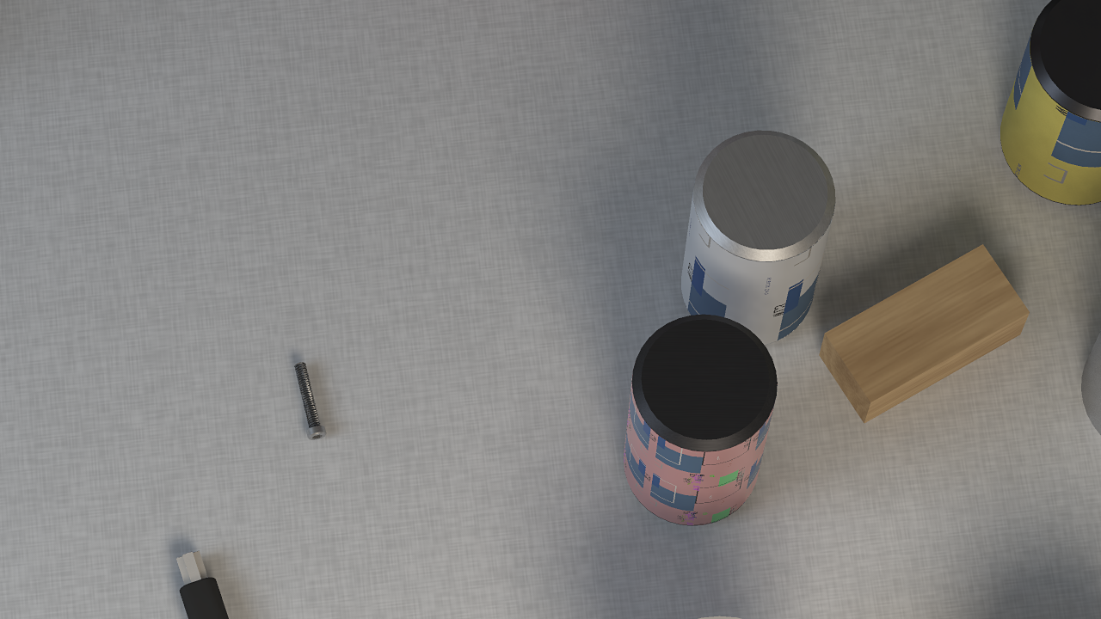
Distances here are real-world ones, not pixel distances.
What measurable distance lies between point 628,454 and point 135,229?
27.8cm

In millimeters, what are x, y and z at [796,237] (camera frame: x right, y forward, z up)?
(113, 1533, 33)

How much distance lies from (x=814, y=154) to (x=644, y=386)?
141 millimetres

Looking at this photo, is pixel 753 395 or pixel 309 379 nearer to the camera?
pixel 753 395

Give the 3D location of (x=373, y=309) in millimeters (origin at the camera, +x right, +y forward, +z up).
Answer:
(-87, 1648, 0)

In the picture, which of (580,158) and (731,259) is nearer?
(731,259)

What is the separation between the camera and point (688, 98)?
1691 mm

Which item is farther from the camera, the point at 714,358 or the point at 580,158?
the point at 580,158

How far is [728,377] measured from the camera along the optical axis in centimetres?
150.8

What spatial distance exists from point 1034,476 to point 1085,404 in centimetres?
4.5

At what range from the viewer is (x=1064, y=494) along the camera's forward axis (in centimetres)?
161.9

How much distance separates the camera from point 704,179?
5.062 ft

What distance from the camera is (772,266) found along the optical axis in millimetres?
1539

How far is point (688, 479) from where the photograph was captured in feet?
5.050

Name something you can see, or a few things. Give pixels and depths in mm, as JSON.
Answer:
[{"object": "plug", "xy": [199, 589], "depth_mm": 1581}, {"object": "bolt", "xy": [309, 403], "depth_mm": 1622}]

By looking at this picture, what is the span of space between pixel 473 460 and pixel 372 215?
0.139m

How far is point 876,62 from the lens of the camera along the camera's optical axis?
5.577 feet

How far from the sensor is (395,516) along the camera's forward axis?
1.610 m
